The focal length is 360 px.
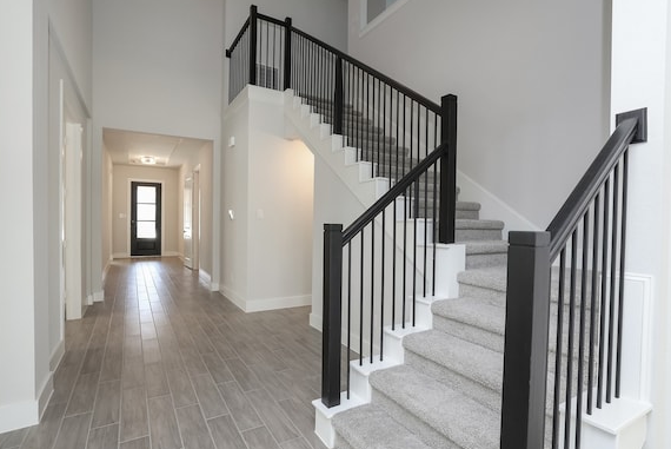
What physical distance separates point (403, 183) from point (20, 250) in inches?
90.0

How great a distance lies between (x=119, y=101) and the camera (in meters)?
5.12

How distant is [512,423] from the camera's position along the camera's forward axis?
108cm

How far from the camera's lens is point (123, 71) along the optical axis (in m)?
5.13

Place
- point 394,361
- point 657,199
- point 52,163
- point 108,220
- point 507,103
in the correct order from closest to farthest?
point 657,199, point 394,361, point 52,163, point 507,103, point 108,220

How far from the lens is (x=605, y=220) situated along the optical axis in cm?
137

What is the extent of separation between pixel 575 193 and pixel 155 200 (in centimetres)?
1129

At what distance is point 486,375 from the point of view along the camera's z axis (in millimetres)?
1711

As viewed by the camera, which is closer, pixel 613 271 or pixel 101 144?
pixel 613 271

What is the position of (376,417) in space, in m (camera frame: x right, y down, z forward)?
(0.21, 1.02, 1.89)

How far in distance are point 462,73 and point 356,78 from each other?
2080 millimetres

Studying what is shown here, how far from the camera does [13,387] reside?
1.99 m

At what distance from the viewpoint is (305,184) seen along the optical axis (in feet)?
16.1

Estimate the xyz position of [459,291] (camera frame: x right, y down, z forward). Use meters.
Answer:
(0.86, 0.47, 2.48)

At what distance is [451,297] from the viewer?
2.48 meters

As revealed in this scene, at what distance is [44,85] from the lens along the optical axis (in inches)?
92.4

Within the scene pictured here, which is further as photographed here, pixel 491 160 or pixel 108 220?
pixel 108 220

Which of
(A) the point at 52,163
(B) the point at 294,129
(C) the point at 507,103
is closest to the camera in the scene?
(A) the point at 52,163

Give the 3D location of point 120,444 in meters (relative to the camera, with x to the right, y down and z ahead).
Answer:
(-1.15, 1.18, 1.89)

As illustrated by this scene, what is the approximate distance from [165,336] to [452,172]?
310 cm

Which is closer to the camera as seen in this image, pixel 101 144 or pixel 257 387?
pixel 257 387

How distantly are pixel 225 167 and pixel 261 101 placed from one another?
4.69 feet

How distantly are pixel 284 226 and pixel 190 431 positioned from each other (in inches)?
117
